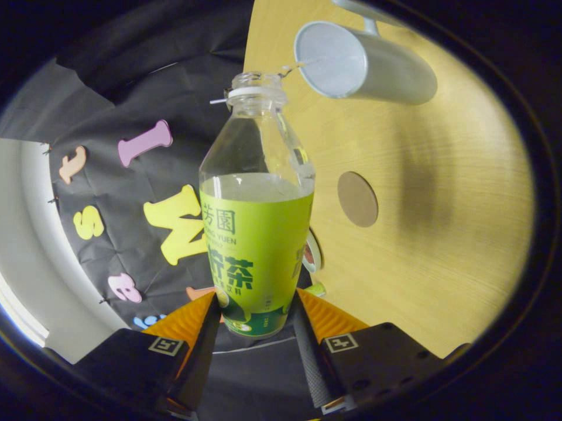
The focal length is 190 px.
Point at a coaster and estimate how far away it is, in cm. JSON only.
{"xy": [357, 199], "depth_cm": 30.8}
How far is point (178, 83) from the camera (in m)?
0.620
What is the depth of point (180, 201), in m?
0.767
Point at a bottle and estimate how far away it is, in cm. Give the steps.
Position in the image: (256, 234)
Edge pixels: (201, 205), (312, 205)
Span in the image = 312 − 201 = 111 px
Physical span ≈ 5.3 cm
Depth = focal length × physical span / span in the image = 190 × 5.3 / 111 = 9.1 cm
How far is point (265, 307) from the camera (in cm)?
10.4
